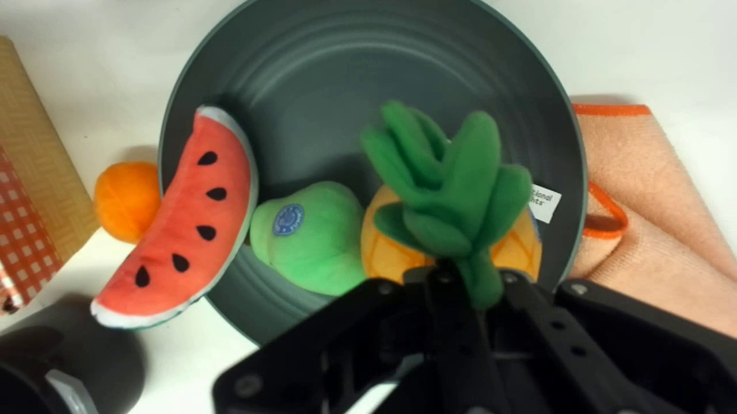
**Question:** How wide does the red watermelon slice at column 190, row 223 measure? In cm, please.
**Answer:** 5cm

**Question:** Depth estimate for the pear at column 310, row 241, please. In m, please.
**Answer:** 0.22m

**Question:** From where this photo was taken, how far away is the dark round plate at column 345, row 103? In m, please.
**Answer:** 0.25m

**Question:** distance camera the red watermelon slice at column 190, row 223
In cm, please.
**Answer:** 24cm

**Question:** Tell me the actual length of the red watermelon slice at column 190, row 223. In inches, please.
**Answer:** 5in

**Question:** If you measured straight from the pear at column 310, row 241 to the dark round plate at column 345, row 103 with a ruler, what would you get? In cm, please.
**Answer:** 9cm

